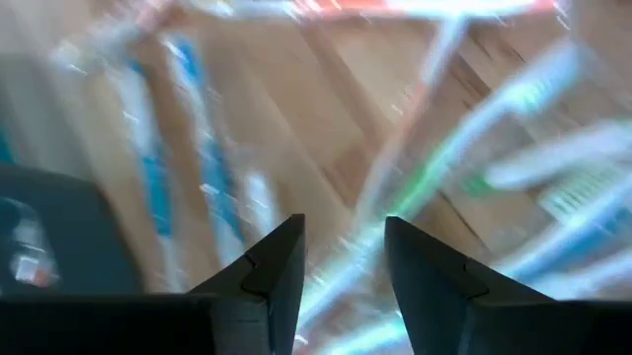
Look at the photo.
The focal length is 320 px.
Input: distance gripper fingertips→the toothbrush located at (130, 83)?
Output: Approximately 18.6 centimeters.
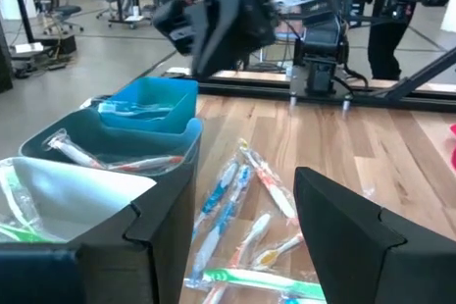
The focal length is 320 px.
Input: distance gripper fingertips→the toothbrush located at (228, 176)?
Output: Approximately 33.8 centimeters.
